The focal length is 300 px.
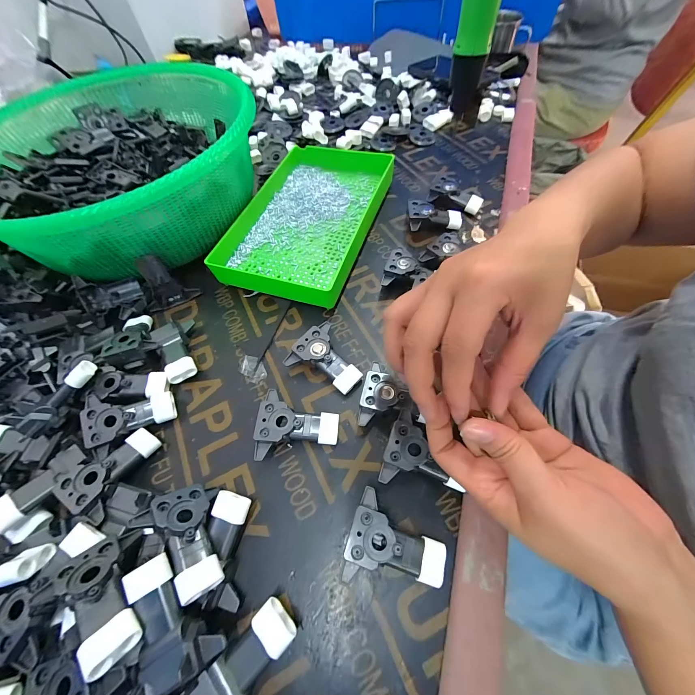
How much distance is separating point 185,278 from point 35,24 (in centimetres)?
64.8

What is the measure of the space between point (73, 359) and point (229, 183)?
0.234 m

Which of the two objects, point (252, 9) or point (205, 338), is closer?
point (205, 338)

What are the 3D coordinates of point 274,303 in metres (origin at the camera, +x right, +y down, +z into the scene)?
(-0.081, -0.049, 0.331)

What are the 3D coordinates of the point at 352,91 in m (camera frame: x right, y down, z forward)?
(0.009, -0.473, 0.548)

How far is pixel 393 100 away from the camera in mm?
523

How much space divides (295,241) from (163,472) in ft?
0.897

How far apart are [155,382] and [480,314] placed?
0.280m

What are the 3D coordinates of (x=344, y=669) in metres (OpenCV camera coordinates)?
(-0.002, 0.199, 0.184)

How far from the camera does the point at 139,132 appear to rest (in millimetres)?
413

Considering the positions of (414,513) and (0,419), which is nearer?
(414,513)

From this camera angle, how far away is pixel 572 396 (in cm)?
30.3

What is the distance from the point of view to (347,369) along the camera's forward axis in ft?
0.893

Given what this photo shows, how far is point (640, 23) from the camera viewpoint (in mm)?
800

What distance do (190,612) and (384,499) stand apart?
0.141 metres

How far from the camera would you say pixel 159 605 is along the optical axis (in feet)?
0.575

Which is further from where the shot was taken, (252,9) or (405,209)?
(252,9)

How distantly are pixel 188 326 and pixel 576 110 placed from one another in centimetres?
130.0

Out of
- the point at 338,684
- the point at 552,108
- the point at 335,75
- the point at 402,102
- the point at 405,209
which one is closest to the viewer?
the point at 338,684

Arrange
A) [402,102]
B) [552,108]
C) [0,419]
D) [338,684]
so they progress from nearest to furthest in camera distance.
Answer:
[338,684] → [0,419] → [402,102] → [552,108]

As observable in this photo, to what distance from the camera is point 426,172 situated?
0.437 meters

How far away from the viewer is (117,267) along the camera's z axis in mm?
311

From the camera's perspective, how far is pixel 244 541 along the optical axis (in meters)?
0.223
